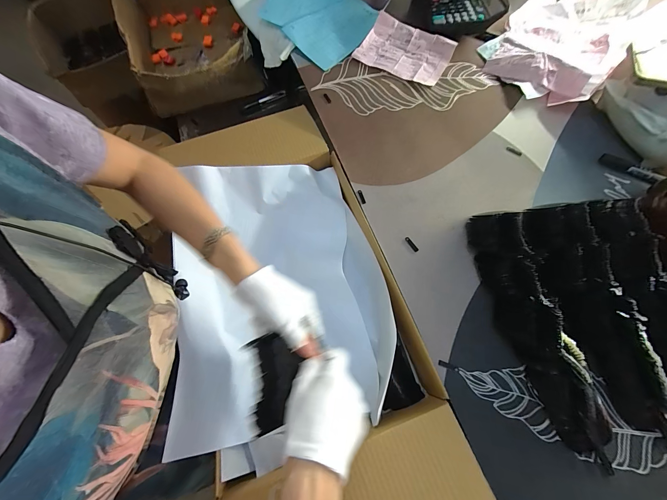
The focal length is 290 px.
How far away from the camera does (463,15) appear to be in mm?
580

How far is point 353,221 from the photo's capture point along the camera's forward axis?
0.490m

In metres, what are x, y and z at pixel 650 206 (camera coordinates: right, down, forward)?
(0.458, -0.062, 0.415)

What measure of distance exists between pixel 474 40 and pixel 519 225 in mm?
470

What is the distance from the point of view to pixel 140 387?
207 millimetres

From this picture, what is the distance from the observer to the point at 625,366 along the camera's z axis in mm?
344

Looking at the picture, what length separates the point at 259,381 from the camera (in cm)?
32.3

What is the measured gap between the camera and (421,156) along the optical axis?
0.482 m

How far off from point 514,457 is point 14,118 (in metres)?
0.561

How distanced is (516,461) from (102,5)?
5.571ft

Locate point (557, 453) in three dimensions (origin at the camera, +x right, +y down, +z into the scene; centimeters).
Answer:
(25.5, 23.3, 32.8)

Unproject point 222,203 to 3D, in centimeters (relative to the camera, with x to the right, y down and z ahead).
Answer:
(-18.7, -7.7, 48.1)

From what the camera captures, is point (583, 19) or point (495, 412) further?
point (583, 19)

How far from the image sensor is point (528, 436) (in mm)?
334

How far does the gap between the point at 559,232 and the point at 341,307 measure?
318 mm

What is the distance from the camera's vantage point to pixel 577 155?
0.502m

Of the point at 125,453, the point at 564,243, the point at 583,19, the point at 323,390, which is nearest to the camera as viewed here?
the point at 125,453

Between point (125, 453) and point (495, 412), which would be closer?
point (125, 453)

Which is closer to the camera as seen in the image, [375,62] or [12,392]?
[12,392]

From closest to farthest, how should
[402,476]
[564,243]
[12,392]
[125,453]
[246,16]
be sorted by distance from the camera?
[12,392]
[125,453]
[402,476]
[564,243]
[246,16]

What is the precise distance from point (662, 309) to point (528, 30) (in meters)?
0.559

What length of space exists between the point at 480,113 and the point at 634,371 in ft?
1.438

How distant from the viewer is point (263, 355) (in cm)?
32.9
